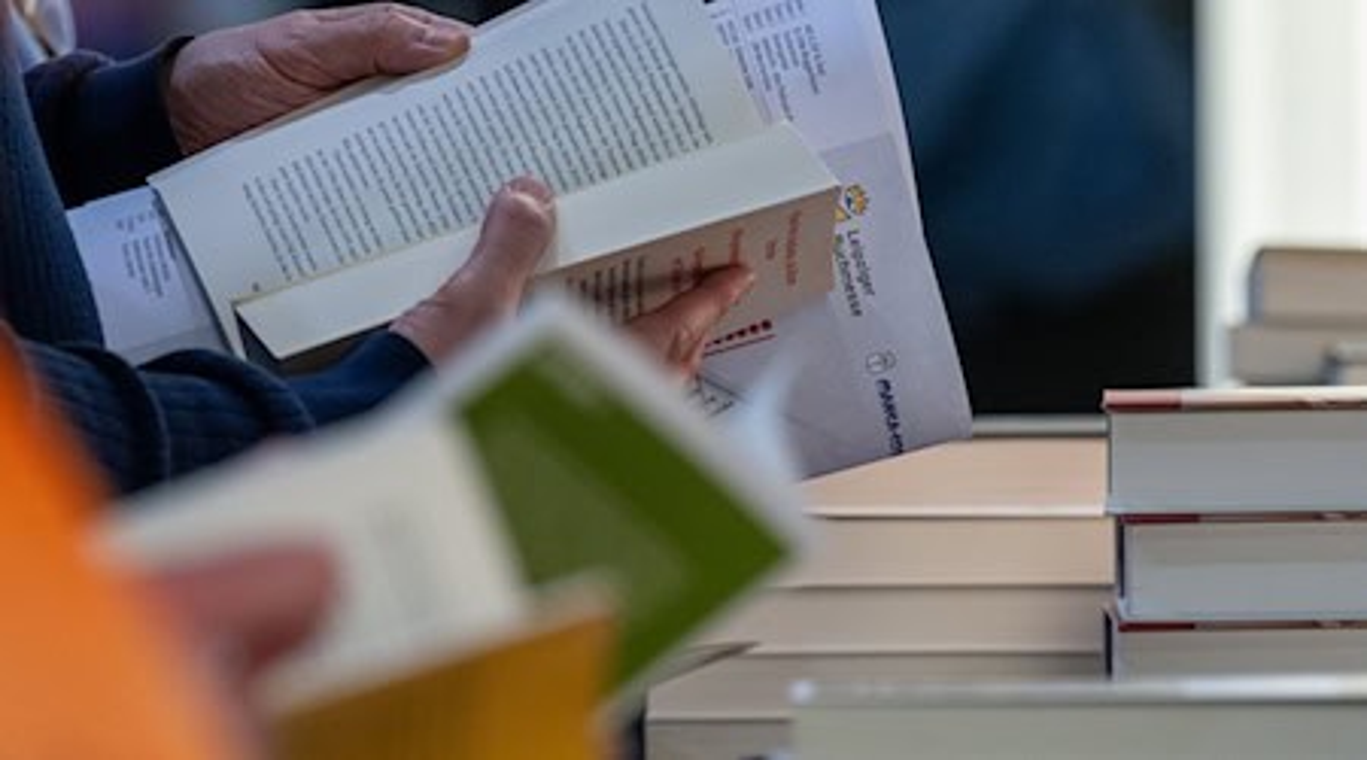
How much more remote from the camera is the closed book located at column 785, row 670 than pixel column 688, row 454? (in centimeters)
71.1 cm.
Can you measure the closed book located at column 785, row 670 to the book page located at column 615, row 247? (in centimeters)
28.5 cm.
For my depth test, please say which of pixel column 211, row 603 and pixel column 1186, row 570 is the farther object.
Pixel column 1186, row 570.
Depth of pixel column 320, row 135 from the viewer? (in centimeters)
117.9 cm.
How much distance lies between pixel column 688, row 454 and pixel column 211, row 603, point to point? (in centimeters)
9.8 cm.
